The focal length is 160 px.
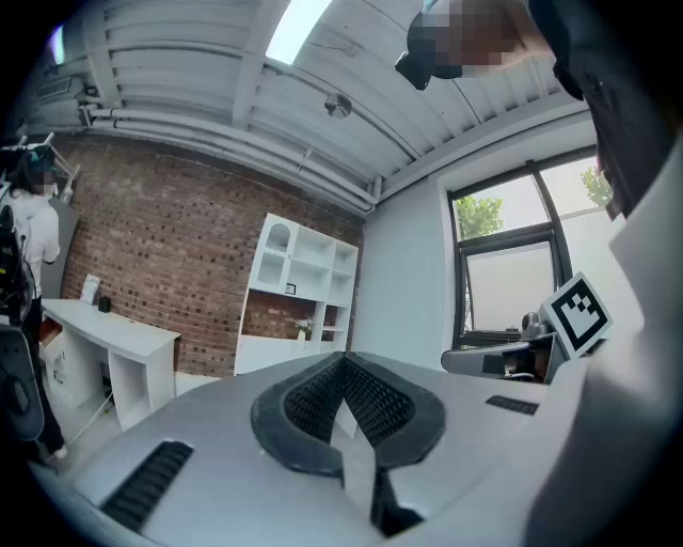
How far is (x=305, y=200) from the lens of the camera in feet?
6.023

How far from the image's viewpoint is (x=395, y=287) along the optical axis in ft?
5.383

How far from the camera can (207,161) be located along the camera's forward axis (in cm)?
122.3

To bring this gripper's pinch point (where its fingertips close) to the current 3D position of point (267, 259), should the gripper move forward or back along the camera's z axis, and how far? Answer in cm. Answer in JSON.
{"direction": "forward", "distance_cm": 113.5}

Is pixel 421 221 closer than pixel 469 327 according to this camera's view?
No

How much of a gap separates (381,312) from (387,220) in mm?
1129

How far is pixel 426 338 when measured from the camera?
123.9 cm

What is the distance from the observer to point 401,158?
158.0cm

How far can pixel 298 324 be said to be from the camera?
4.741 ft

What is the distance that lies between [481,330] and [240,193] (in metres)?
2.624

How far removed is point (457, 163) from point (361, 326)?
209.2cm

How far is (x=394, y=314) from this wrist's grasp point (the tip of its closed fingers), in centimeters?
160.8

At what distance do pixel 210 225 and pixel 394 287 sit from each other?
6.323ft

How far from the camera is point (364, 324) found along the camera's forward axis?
6.130ft

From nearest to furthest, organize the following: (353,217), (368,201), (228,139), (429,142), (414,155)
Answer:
(228,139) < (429,142) < (414,155) < (368,201) < (353,217)

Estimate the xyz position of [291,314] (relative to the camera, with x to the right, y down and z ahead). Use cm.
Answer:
(-50.7, 45.0, 158.6)

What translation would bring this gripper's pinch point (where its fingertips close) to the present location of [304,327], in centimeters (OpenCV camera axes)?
(-35.1, 47.7, 133.4)

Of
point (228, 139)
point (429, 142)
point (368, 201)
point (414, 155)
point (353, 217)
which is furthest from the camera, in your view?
point (353, 217)

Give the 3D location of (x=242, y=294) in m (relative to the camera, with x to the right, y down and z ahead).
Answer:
(-0.916, 0.219, 1.360)

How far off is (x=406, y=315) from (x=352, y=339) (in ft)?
2.668

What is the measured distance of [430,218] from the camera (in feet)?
4.765

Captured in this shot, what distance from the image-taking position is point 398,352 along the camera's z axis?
1416 millimetres

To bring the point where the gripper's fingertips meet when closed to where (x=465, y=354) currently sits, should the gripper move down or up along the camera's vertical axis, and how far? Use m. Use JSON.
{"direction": "down", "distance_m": 0.041}

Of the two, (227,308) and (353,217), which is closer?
(227,308)

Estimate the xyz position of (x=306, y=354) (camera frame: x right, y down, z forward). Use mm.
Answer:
(-325, 785, 1404)

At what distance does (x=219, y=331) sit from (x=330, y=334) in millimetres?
1133
